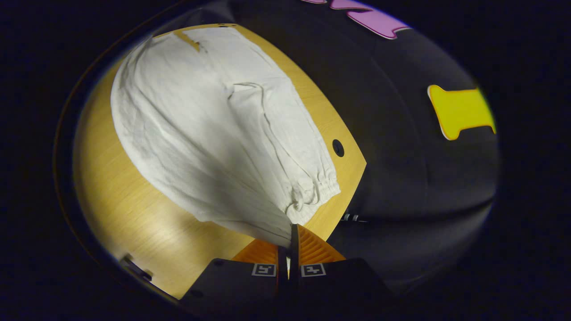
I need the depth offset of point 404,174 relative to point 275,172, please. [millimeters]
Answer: roughly 131 mm
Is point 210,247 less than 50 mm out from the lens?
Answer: no
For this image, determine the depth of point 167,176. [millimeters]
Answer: roughly 120 mm
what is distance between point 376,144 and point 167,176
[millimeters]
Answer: roughly 506 mm
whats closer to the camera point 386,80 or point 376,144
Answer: point 386,80
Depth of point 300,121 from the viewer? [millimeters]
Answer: roughly 296 mm
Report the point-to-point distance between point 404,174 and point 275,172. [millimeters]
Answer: roughly 418 mm
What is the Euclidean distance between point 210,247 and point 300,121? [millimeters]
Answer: roughly 308 mm
